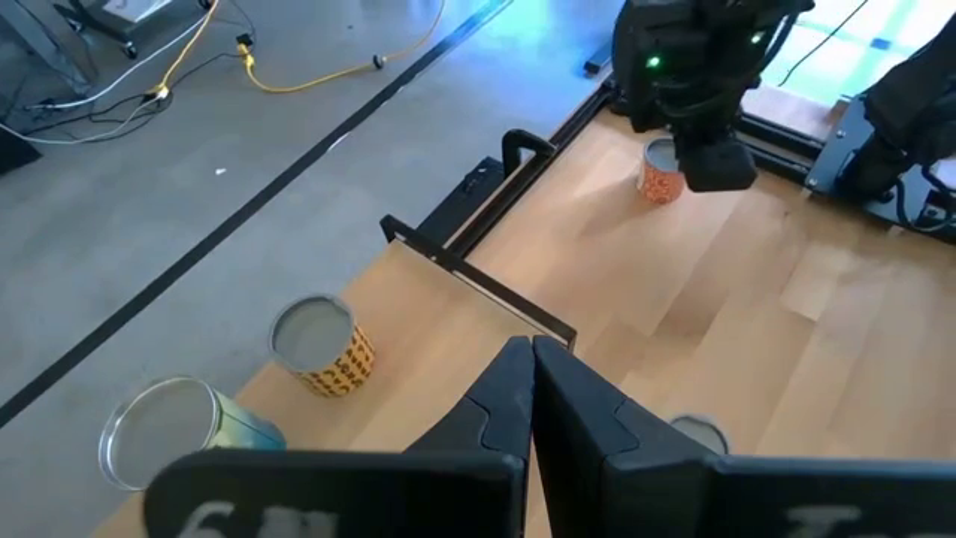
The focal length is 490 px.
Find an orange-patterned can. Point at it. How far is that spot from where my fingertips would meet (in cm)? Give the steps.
Where the fingertips would meet: at (526, 358), depth ≈ 11.0 cm
Orange-patterned can: at (662, 181), depth ≈ 61.7 cm
Ahead = object depth − fingertip depth = 61.7 − 11.0 = 50.7 cm
Right of the fingertips ≈ 22.1 cm
Down from the fingertips ≈ -13.7 cm
Distance = √(ahead² + right² + down²) = √(50.7² + 22.1² + (-13.7)²) = 57.0 cm
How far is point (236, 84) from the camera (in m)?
2.321
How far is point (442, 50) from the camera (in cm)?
232.4
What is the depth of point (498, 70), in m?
2.201
